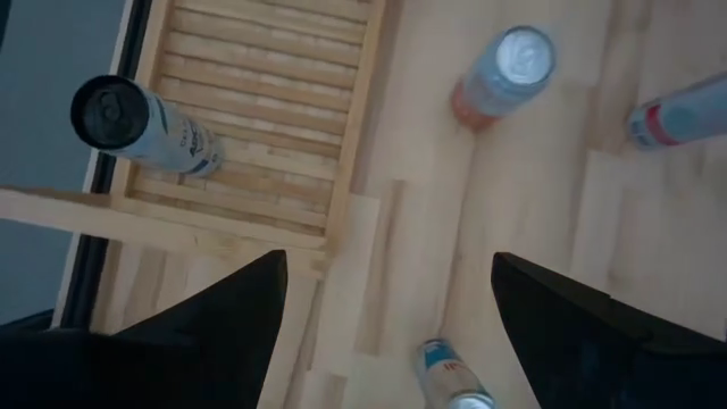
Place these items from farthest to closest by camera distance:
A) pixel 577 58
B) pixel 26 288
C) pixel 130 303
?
pixel 26 288, pixel 577 58, pixel 130 303

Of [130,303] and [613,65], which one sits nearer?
[130,303]

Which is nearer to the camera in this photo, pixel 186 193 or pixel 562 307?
pixel 562 307

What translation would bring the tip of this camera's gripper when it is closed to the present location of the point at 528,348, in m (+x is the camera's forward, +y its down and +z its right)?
(-0.020, 0.015, 0.030)

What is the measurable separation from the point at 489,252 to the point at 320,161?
0.720ft

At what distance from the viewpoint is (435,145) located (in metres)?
0.43

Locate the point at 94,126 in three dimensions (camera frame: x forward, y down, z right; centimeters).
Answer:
(25.8, -5.8, -19.2)

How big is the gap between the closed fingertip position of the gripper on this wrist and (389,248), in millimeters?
311

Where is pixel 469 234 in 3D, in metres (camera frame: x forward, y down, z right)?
(0.423, 0.031, 0.119)

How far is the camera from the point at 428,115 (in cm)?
42.7

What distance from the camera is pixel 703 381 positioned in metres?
0.05

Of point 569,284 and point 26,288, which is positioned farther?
point 26,288

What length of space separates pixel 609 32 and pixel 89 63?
145.6 cm

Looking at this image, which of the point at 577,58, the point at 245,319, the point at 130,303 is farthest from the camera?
the point at 577,58

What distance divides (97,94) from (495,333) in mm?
438

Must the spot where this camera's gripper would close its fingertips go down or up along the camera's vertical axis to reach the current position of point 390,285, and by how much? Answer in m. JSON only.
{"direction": "down", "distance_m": 0.069}

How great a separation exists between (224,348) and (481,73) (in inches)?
12.88

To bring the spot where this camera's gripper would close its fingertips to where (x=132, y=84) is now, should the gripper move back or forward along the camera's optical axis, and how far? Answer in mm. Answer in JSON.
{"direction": "forward", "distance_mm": 151}

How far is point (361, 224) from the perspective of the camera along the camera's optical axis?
0.42 metres

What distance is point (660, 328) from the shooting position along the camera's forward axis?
6.4 cm

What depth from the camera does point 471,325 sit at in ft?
1.37

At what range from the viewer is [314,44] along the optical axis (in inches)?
16.68

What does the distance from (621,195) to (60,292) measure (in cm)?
65.2

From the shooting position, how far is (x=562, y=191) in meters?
0.43

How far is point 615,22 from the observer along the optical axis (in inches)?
17.29

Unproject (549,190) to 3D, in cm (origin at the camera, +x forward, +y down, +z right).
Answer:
(42.9, -2.1, 21.4)

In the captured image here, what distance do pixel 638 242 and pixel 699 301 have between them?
0.10 m
